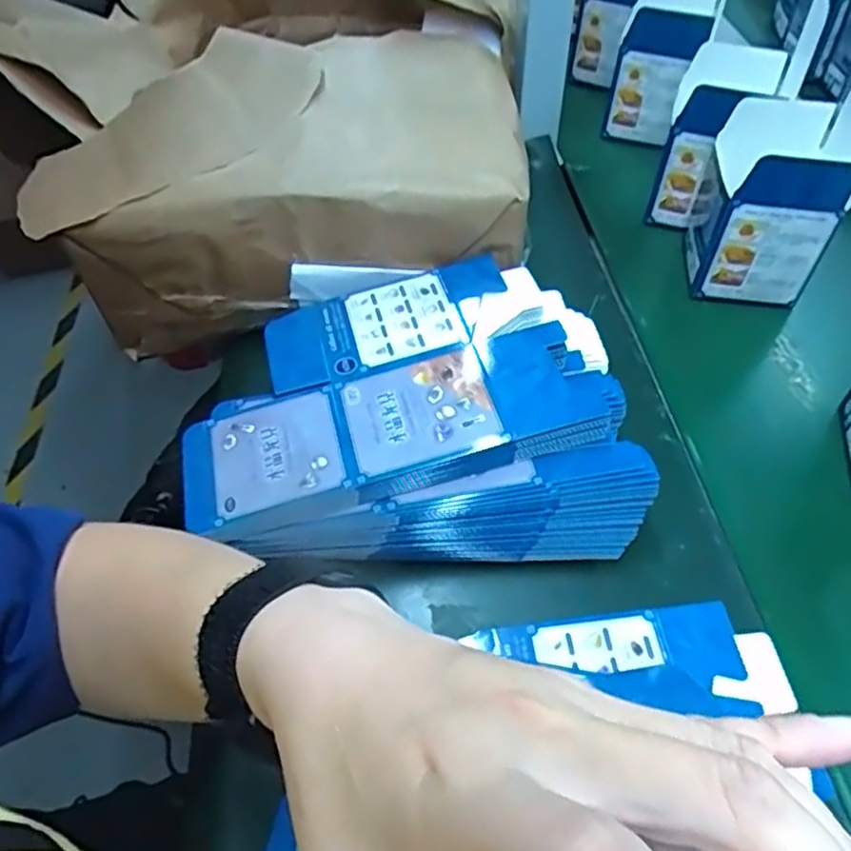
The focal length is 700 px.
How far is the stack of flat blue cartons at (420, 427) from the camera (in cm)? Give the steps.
Endpoints: (182, 472), (658, 472)
Physical span ≈ 30.5 cm
Span in pixels = 658 - 182 = 476 px
Depth = focal length × physical span / span in pixels = 700 × 30.5 / 476 = 44.9 cm
